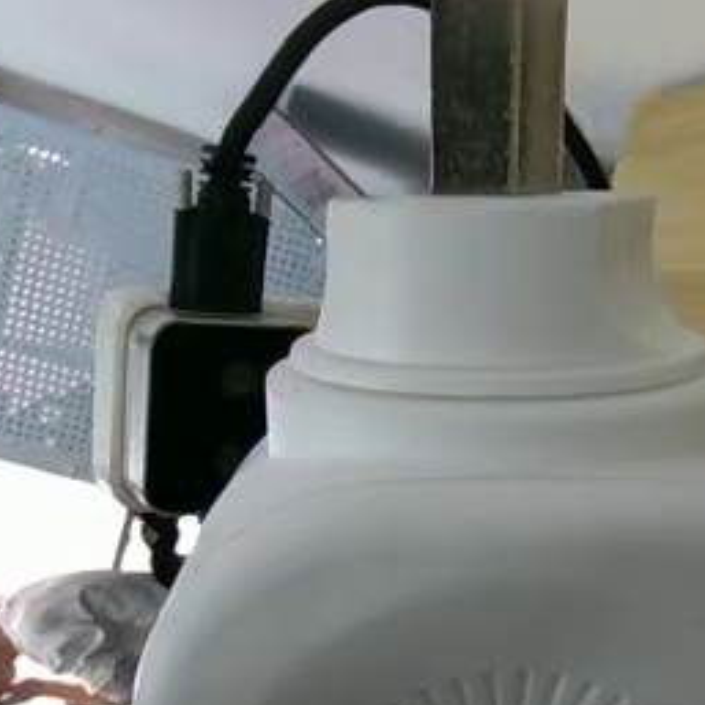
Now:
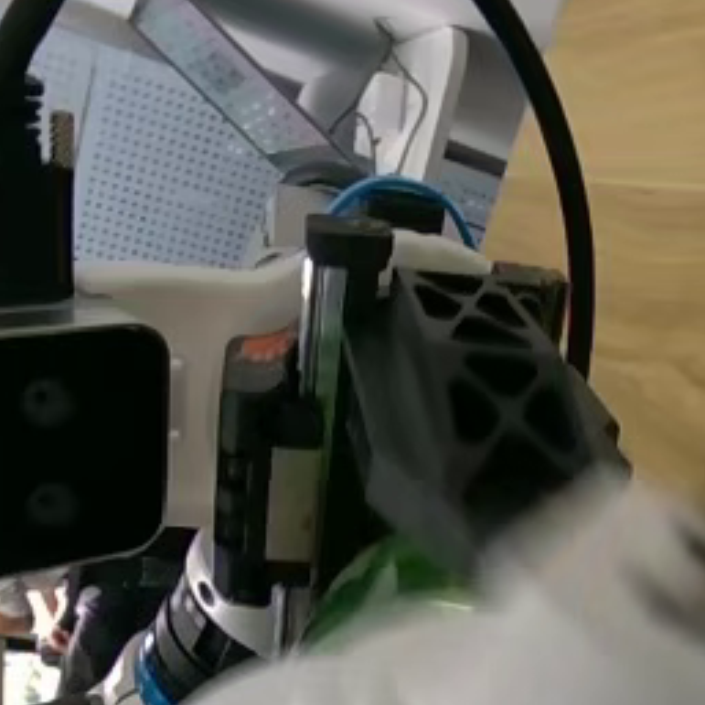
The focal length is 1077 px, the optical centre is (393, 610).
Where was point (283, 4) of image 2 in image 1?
[375, 127]
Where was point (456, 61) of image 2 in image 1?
hidden
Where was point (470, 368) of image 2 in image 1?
moved
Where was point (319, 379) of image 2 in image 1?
hidden
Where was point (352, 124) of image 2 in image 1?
hidden
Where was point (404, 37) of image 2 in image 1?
hidden
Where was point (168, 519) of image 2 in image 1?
hidden
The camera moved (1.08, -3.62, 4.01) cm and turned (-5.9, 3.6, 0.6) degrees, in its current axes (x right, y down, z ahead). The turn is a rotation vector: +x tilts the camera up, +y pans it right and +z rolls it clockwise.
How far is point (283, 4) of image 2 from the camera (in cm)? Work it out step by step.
In image 1: (375, 127)
Lens distortion: too large to triangulate
Estimated depth ≈ 96.2 cm
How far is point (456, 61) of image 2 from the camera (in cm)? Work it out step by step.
In image 1: hidden, so can't triangulate
Estimated depth ≈ 85.1 cm
